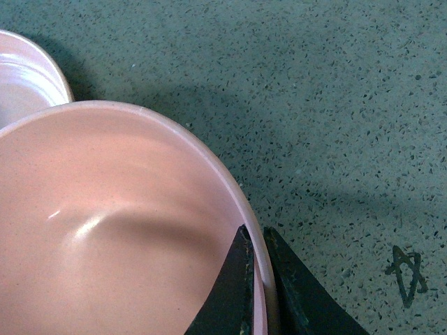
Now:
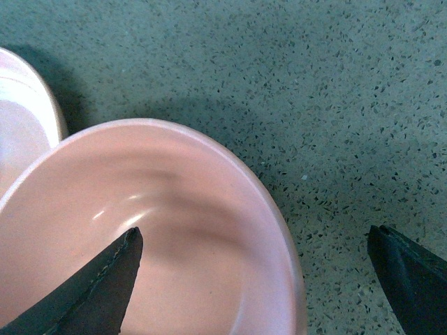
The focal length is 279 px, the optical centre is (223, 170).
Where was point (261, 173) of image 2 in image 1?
[259, 166]
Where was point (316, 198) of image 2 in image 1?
[307, 190]
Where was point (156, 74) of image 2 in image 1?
[165, 70]
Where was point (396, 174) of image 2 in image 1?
[379, 172]
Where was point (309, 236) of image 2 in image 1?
[300, 223]
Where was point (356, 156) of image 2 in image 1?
[345, 155]
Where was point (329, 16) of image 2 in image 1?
[326, 30]
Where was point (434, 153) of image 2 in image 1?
[411, 156]
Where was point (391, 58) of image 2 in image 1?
[379, 71]
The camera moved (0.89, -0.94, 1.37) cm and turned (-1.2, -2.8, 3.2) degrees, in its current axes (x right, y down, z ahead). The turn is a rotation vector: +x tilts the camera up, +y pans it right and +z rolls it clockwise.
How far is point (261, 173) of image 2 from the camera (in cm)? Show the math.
Match in image 1: (259, 166)
Lens distortion: small
Corrected for the turn = (259, 166) rotated by (1.2, 2.8, -3.2) degrees = (273, 158)
Parallax in y = 158 − 173 = -15 px
Pixels from centre = 158 − 170 = -12 px
Depth = (focal length × move down − pixels from centre × move ahead) ÷ parallax = (279 × (-0.94) − (-12) × 1.37) ÷ (-15) = (-262.26 − (-16.44)) ÷ (-15) = -245.82 ÷ (-15) = 16.4 cm
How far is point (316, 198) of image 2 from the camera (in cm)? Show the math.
Match in image 1: (307, 190)
Lens distortion: small
Corrected for the turn = (307, 190) rotated by (1.2, 2.8, -3.2) degrees = (323, 179)
Parallax in y = 179 − 198 = -19 px
Pixels from centre = 179 − 170 = 9 px
Depth = (focal length × move down − pixels from centre × move ahead) ÷ parallax = (279 × (-0.94) − 9 × 1.37) ÷ (-19) = (-262.26 − 12.33) ÷ (-19) = -274.59 ÷ (-19) = 14.5 cm
